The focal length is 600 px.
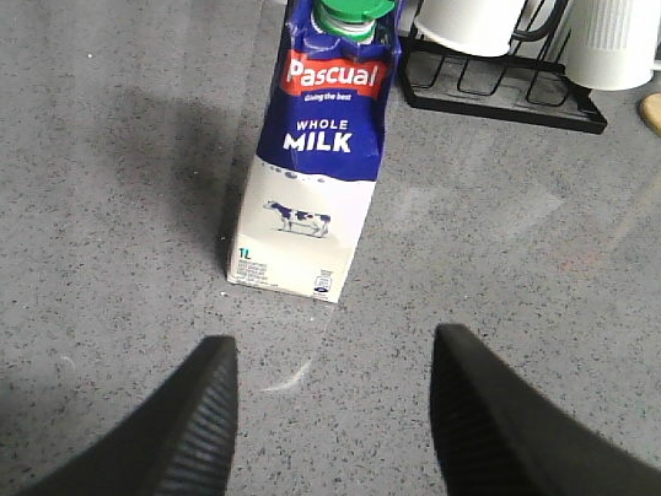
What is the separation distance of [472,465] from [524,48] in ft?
2.365

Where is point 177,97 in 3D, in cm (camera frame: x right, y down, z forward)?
(-13.2, -13.0, 52.2)

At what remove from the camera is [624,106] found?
0.711 metres

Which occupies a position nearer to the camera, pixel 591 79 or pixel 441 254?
pixel 441 254

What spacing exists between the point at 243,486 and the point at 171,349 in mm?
87

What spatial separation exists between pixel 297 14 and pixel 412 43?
0.436m

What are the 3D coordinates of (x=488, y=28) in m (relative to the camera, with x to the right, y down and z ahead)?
(0.143, -0.199, 0.534)

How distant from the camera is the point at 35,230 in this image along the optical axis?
0.386 metres

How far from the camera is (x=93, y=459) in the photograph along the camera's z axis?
0.255 ft

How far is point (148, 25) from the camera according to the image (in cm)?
59.4

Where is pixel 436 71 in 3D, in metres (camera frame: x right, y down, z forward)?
(0.113, -0.187, 0.628)

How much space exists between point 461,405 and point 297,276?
11.26 inches

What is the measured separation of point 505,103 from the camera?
2.124 ft

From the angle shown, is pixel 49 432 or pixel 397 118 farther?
pixel 397 118

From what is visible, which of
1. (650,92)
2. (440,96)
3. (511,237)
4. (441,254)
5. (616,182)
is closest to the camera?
(441,254)

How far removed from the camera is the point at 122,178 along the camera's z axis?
0.435m

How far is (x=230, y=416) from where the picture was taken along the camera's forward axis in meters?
0.111

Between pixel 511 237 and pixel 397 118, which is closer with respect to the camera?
pixel 511 237

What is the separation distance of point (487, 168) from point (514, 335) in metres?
0.196

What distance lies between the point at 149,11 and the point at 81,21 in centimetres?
7.1

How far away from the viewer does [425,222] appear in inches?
18.85

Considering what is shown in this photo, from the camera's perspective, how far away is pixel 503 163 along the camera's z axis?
0.568m

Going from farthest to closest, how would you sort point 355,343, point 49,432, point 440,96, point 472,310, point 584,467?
point 440,96
point 472,310
point 355,343
point 49,432
point 584,467
